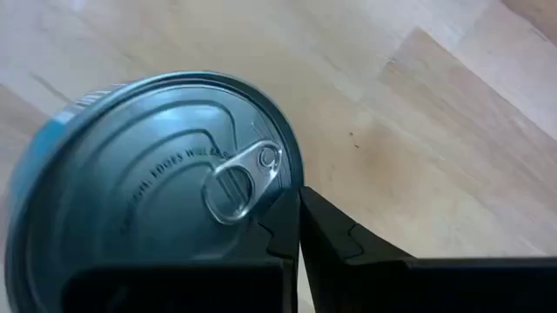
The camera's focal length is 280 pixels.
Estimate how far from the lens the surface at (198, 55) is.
12.6 cm
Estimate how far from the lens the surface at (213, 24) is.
12.4 cm
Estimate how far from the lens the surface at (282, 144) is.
12.6 cm
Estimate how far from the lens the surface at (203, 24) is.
12.4 cm
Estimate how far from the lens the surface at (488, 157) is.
13.2 cm
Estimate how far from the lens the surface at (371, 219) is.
13.5 cm
